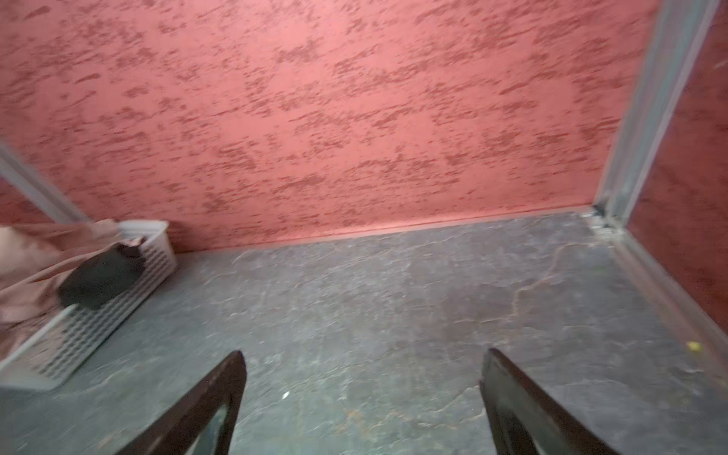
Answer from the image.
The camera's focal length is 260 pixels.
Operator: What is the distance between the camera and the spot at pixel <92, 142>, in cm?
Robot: The spot at pixel <92, 142> has a depth from the camera of 52.9 cm.
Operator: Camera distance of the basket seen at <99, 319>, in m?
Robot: The range from the camera to the basket seen at <99, 319> is 0.484 m.
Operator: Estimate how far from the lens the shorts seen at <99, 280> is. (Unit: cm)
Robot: The camera is separated from the shorts seen at <99, 280> by 44.3 cm.
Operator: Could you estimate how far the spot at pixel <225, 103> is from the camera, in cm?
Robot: Along the camera's viewing axis, the spot at pixel <225, 103> is 43.5 cm out.
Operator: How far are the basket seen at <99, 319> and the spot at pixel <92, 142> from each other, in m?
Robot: The direct distance between the basket seen at <99, 319> and the spot at pixel <92, 142> works out to 0.336 m.
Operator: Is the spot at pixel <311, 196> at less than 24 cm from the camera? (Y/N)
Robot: N.
